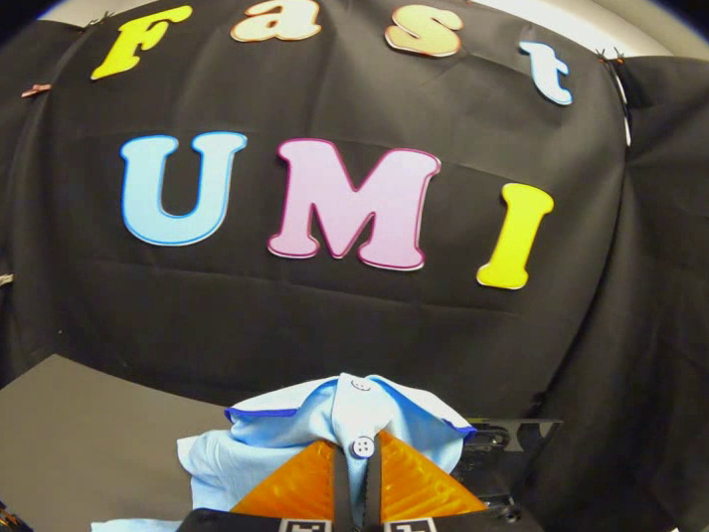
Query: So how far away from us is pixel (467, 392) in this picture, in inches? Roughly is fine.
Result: Maybe 32 in.
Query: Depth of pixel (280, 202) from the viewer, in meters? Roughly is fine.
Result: About 0.69 m.
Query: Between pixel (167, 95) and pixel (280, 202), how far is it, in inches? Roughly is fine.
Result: Around 19 in.
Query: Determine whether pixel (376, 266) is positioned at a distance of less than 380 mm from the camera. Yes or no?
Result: No
